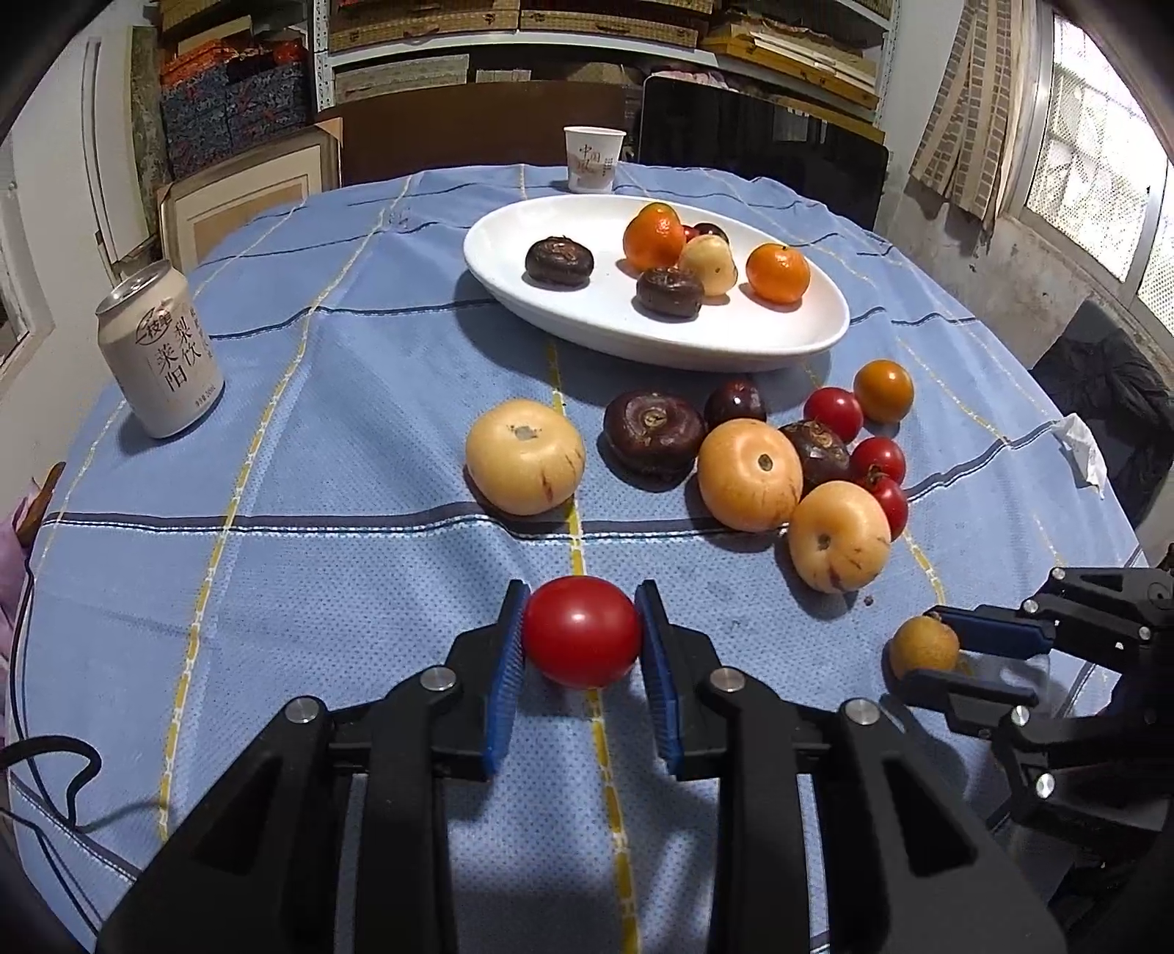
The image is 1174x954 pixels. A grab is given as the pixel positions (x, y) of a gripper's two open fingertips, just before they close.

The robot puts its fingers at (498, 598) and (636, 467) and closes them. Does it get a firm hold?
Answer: No

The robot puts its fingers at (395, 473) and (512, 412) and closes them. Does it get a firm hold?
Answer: No

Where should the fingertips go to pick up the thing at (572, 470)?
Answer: [[442, 481], [610, 474]]

